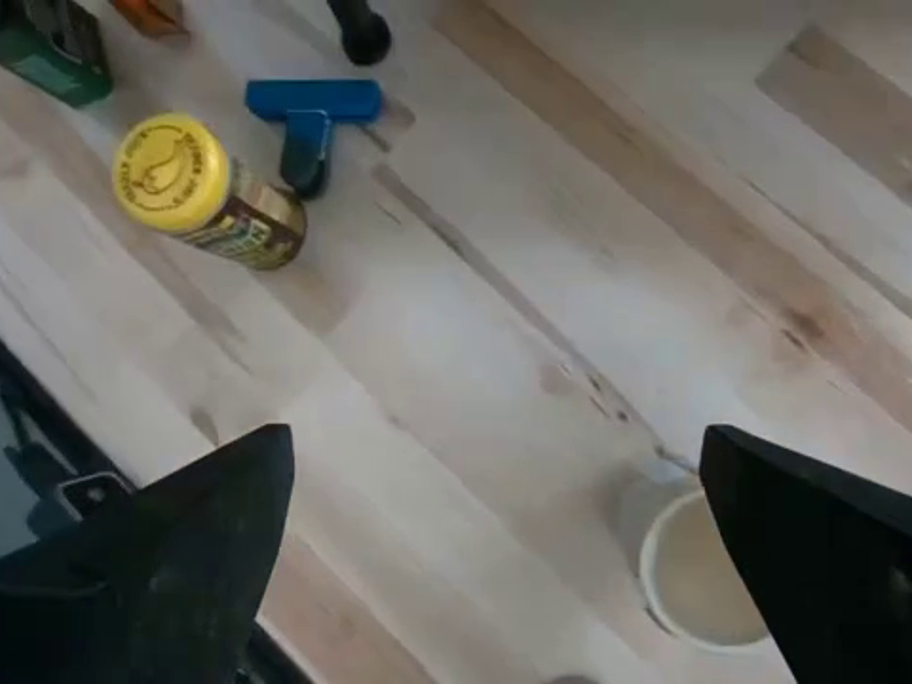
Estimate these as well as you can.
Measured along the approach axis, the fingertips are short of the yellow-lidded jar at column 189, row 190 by 162 mm.
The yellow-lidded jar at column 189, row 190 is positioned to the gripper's left.
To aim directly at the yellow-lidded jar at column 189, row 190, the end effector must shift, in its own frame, up.
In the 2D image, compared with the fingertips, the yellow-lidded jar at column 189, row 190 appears higher.
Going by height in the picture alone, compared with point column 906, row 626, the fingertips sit higher.
